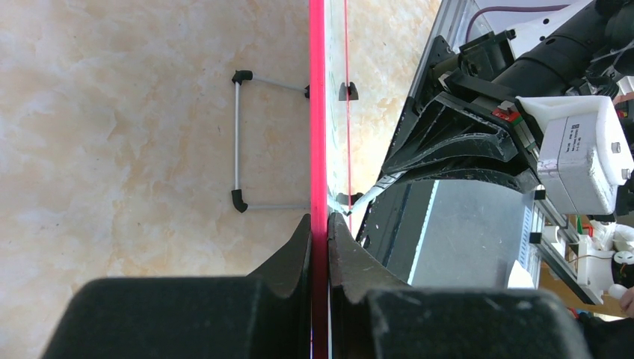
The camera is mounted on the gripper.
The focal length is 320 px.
From the look of it, the surface at column 73, row 85 is 11 in from the camera.
The segment joining the surface at column 189, row 238 and the surface at column 537, row 307 has a length of 13 in.
Straight-line distance, the surface at column 73, row 85 to the surface at column 316, row 271: 11 in.
The surface at column 346, row 226 appears at a camera distance of 5 in.
Looking at the surface at column 393, row 173 and the surface at column 537, row 307, the camera sits closer to the surface at column 537, row 307.
Of the surface at column 173, row 50 and the surface at column 316, row 271, the more distant from the viewpoint is the surface at column 173, row 50.
